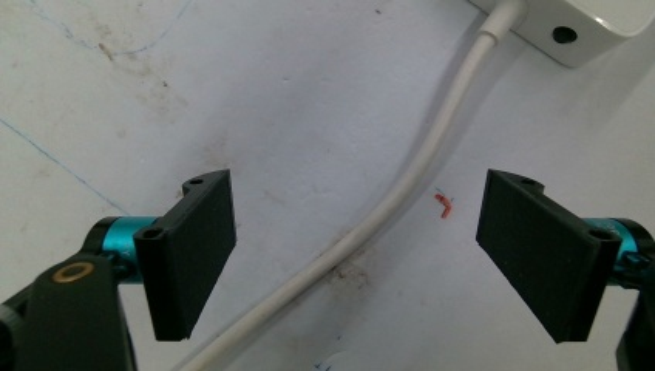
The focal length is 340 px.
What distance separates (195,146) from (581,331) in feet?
0.500

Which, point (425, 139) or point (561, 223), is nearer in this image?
point (561, 223)

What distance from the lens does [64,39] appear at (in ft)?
0.526

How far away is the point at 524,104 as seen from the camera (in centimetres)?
15.1

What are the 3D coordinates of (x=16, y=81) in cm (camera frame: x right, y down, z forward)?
(-15.0, -5.0, 16.1)

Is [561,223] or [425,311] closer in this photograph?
[561,223]

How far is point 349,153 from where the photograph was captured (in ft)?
0.504

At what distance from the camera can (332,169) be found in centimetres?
15.4

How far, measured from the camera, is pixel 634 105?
0.490ft

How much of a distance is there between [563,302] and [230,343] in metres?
0.133

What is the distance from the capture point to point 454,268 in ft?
0.495

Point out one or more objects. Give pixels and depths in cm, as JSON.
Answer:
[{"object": "strip", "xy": [573, 25], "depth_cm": 12.9}]

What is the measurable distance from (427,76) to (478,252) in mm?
83

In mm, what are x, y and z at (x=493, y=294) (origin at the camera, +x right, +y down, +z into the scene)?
(75, 49, 150)

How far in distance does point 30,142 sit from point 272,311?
0.464 ft

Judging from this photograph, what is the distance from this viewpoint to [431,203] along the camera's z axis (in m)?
0.152

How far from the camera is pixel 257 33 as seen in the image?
156 millimetres
